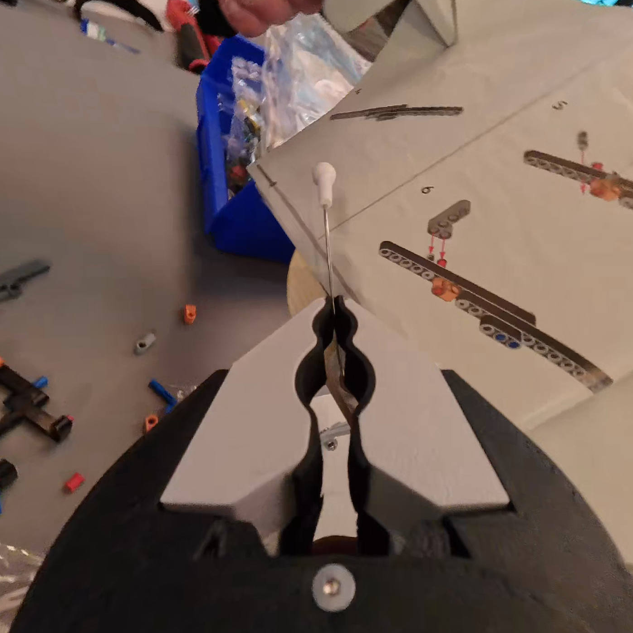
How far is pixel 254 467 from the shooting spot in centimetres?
6.9

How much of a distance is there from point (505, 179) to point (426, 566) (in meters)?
0.157

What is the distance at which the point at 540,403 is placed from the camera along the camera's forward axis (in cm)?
12.1

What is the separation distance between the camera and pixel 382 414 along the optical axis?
0.080 m

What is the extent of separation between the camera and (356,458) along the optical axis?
0.070 m

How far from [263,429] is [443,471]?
3.7 centimetres

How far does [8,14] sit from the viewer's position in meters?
0.391

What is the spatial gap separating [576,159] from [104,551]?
0.641 feet

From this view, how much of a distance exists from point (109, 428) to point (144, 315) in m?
0.092

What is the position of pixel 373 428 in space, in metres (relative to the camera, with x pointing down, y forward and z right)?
(0.024, 0.077, 0.012)

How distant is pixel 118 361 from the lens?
274 millimetres

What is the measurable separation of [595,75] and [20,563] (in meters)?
0.371

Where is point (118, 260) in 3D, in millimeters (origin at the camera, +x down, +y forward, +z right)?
(-44, 316, -162)

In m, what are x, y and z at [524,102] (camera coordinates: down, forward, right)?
(-0.099, 0.171, 0.098)

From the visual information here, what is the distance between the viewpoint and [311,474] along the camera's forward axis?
0.071 meters

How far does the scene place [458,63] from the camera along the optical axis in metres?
0.206

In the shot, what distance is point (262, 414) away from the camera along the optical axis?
0.081 metres
